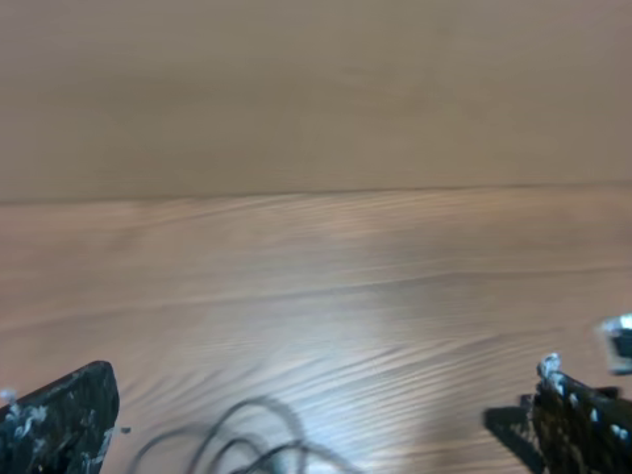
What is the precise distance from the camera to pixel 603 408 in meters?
0.072

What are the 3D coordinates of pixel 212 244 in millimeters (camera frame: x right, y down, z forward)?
(-145, 10, 607)

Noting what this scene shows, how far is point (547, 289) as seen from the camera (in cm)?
65.4

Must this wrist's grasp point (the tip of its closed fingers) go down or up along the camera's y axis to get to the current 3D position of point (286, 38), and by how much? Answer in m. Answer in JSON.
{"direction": "up", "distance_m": 0.237}

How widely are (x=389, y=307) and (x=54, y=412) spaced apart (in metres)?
0.549

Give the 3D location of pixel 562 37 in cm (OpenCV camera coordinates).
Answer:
(28.8, -23.3, 48.4)

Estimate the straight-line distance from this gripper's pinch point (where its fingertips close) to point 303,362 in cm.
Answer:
46.7

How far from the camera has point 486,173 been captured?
70.6cm

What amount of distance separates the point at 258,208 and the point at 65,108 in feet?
0.898

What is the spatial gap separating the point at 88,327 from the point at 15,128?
0.244m

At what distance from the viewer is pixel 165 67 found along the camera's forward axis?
448 mm

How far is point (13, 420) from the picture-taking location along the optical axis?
0.069 m

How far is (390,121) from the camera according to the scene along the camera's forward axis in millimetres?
567

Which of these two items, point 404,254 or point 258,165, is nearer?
point 258,165

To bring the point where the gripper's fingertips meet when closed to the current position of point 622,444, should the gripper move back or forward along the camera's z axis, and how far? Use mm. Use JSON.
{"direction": "back", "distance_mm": 29}

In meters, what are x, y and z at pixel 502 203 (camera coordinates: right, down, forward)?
(0.322, -0.058, 0.725)

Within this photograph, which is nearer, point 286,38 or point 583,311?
point 286,38

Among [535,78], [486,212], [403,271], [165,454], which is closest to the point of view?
[165,454]

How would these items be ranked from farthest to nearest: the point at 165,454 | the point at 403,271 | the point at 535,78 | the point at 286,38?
the point at 403,271 → the point at 535,78 → the point at 165,454 → the point at 286,38

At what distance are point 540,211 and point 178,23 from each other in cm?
63.5

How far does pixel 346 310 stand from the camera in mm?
588

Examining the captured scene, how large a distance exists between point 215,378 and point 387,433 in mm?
220

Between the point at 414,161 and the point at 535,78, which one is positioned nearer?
the point at 535,78

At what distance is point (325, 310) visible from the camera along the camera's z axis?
58.3 centimetres

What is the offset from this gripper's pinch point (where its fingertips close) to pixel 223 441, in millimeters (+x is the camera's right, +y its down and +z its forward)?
(-108, 199, 392)

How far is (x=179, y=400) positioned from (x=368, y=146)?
408mm

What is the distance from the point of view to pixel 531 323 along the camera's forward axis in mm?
619
